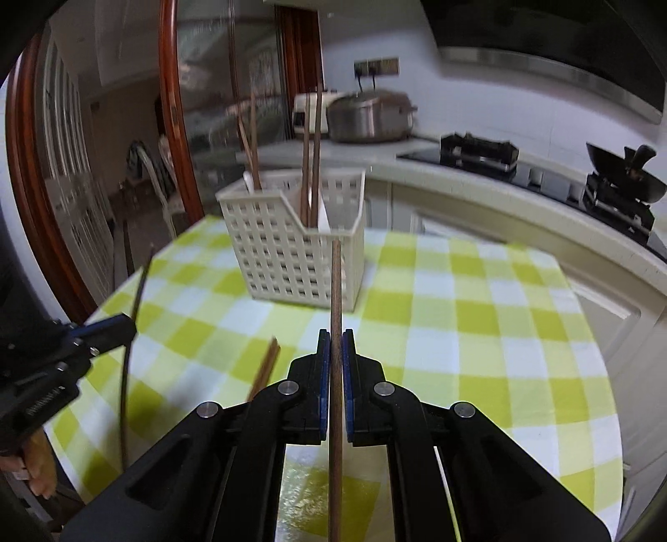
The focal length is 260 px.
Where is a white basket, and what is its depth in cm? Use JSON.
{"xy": [283, 258], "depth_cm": 27.7}
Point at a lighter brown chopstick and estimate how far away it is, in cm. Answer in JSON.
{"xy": [337, 309], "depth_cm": 14.1}
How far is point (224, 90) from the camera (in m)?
0.94
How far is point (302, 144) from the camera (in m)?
0.98
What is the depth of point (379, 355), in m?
0.25
